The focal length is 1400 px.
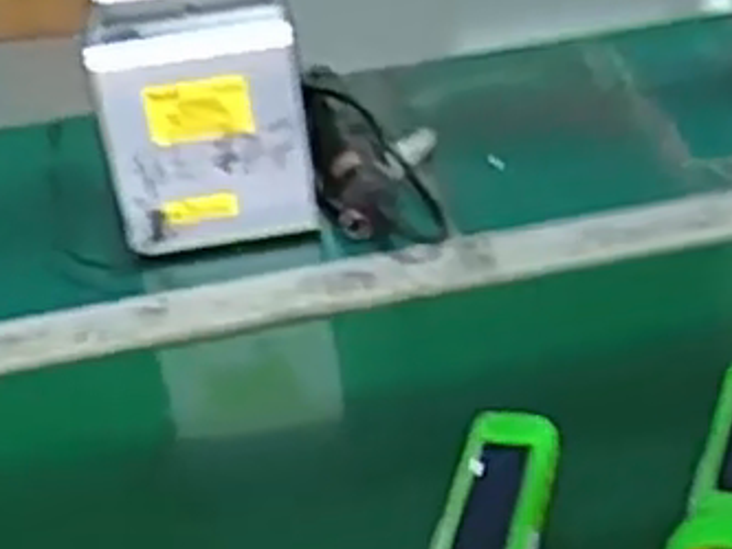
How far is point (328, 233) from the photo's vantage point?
0.911 meters

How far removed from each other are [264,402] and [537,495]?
1.195ft

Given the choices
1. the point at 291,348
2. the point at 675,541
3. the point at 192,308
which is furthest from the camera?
the point at 291,348

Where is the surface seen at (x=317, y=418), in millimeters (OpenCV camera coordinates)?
(-34, 102, 992)

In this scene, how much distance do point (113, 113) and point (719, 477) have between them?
42.8cm

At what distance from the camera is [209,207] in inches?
35.23

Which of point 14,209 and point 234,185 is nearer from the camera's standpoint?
point 234,185

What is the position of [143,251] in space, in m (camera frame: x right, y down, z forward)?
(-0.141, -0.014, 0.894)

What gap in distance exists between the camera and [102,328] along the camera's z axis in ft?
2.758

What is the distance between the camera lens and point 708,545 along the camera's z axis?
0.598 metres

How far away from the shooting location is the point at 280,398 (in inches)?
38.74

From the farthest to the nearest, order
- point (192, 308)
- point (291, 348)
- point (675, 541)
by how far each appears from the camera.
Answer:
1. point (291, 348)
2. point (192, 308)
3. point (675, 541)

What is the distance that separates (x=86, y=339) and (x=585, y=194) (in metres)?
0.355

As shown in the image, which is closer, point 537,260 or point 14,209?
point 537,260

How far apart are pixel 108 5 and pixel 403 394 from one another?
0.332 m

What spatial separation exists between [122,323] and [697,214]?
0.375 meters

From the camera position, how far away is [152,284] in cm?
90.7

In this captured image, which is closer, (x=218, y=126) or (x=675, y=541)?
(x=675, y=541)

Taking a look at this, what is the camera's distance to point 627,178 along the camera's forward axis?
0.955 metres

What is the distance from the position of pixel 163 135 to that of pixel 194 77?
0.042 m

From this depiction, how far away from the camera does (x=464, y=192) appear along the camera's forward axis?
99.0 centimetres

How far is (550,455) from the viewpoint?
68.4 centimetres

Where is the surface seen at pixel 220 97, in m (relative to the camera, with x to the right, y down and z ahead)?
(-0.088, -0.108, 0.859)
